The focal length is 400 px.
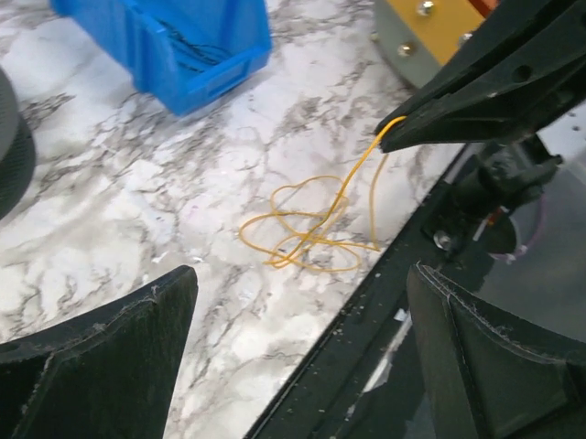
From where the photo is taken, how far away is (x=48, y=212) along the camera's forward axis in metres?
0.392

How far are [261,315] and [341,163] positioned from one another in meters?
0.234

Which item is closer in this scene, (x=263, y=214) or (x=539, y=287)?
(x=263, y=214)

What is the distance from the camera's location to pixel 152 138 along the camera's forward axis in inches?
18.08

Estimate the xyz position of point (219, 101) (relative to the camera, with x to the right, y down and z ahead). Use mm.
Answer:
(-92, -149, 511)

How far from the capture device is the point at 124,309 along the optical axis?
0.331ft

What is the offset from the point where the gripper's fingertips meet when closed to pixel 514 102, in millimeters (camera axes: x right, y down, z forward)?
(120, -86, 65)

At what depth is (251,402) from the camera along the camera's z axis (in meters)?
0.374

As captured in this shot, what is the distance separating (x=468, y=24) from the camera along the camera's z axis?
0.483 m

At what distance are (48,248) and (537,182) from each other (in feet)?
1.708

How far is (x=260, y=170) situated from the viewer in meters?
0.486

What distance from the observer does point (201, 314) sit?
395 millimetres

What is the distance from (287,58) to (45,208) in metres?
0.374

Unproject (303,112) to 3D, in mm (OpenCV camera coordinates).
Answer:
(16, -149, 550)

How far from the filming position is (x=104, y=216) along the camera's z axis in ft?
1.333

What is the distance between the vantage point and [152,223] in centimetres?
41.8

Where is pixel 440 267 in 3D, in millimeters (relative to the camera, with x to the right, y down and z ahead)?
(195, 63, 507)

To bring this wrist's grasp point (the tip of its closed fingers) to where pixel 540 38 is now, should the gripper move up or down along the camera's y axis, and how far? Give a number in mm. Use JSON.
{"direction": "up", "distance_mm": 105}

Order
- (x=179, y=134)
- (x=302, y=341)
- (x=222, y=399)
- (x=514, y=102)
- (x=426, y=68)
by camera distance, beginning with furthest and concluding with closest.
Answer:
1. (x=426, y=68)
2. (x=179, y=134)
3. (x=302, y=341)
4. (x=222, y=399)
5. (x=514, y=102)

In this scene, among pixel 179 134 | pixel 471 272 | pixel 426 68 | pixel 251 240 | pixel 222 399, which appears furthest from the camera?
pixel 426 68

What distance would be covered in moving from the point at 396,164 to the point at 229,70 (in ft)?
0.855

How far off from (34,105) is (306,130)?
0.306 metres

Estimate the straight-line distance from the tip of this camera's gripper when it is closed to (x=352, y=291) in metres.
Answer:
0.320

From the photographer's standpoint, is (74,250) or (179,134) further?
(179,134)

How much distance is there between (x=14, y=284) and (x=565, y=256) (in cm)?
71.4

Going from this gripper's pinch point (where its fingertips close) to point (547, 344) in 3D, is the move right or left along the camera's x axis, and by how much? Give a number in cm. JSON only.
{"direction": "right", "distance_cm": 4.4}

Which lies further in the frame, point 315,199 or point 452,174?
point 452,174
